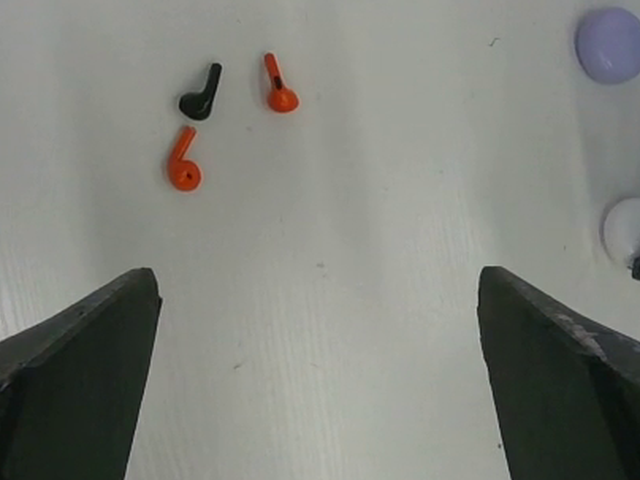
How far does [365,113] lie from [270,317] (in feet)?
0.406

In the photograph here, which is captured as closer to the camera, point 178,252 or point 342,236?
point 178,252

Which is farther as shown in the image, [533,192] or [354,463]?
[533,192]

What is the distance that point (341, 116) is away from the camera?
339mm

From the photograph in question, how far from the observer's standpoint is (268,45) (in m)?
0.324

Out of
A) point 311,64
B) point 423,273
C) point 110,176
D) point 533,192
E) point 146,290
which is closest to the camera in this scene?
point 146,290

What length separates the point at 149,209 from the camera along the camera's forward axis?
305mm

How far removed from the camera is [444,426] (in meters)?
0.361

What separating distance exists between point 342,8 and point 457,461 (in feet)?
0.877

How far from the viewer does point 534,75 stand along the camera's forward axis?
1.257ft

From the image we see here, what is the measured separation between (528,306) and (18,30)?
0.270 m

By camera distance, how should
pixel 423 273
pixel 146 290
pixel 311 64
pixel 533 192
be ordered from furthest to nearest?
pixel 533 192, pixel 423 273, pixel 311 64, pixel 146 290

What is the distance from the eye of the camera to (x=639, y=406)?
7.5 centimetres

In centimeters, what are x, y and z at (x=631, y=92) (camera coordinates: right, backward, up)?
(21.2, -41.1, 10.0)

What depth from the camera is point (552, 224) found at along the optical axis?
38.7 centimetres

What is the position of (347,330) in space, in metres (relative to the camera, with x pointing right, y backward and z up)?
(0.015, -0.341, -0.049)

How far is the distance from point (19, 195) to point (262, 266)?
12.1 cm

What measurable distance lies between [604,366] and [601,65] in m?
0.357

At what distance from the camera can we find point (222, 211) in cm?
31.7

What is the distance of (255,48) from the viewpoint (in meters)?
0.322

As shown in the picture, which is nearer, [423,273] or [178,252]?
[178,252]

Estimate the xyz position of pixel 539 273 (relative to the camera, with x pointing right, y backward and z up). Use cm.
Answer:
(13.6, -38.4, -2.0)
